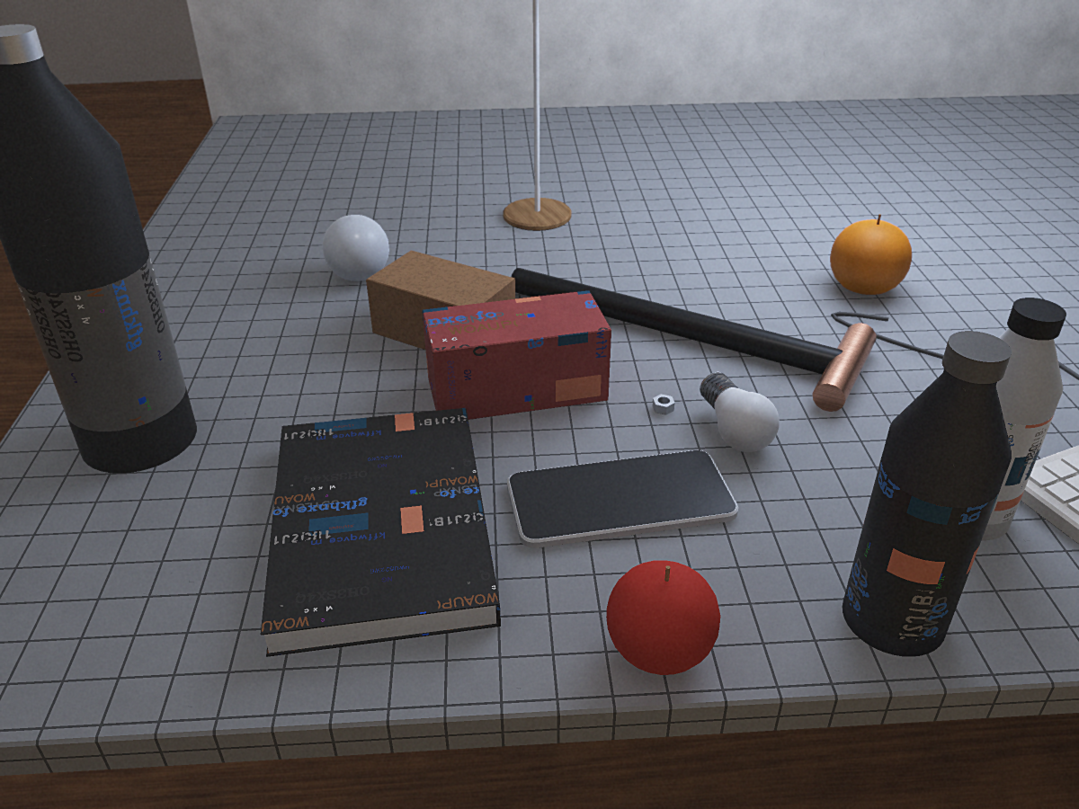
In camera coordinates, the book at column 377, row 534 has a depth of 62.0 centimeters.
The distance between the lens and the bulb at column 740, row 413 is 69.6 centimeters.
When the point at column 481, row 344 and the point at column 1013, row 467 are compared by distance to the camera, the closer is the point at column 1013, row 467.
